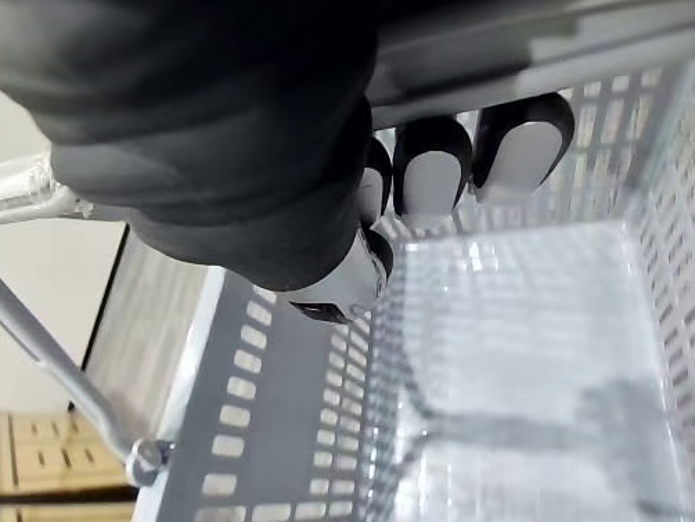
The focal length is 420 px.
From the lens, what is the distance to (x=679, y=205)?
0.773ft

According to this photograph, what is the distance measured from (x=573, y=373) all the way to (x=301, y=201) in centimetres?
29.8

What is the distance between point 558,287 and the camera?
31.6cm

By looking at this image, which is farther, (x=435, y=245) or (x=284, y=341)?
(x=435, y=245)

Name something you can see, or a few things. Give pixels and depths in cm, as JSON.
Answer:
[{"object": "bare basket wall", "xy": [267, 477], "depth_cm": 24.3}, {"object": "handle bar", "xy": [584, 18], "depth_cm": 6.3}]

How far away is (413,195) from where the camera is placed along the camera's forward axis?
0.10 meters

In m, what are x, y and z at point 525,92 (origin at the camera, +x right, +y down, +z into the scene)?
(0.032, -0.030, 0.075)

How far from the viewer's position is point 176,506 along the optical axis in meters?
0.19

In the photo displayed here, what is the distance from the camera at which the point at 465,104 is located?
79 millimetres

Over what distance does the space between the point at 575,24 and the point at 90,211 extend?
0.09 m

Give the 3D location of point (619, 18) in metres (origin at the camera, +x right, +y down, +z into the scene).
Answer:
(0.040, -0.036, 0.062)

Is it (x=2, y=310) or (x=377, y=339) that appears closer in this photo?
(x=2, y=310)

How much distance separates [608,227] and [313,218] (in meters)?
0.32

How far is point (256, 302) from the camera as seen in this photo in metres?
0.24

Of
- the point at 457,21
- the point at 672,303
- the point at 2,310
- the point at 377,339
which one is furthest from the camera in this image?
the point at 377,339

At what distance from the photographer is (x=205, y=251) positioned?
73 millimetres

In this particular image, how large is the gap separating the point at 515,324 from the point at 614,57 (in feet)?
0.92

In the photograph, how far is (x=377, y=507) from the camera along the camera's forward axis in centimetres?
30.9
